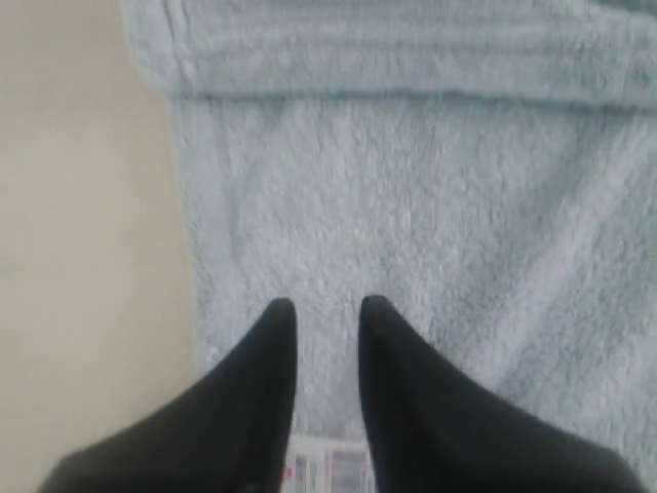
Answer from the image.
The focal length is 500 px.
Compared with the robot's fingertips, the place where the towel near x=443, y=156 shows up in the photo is higher.
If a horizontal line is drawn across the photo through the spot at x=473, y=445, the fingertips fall above it.
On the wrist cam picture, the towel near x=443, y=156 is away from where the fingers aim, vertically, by 2.7 cm up.
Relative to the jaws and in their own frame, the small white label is 0.4 cm to the left, 8.5 cm down and 5.2 cm forward.
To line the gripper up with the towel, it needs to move 4.4 cm to the right.
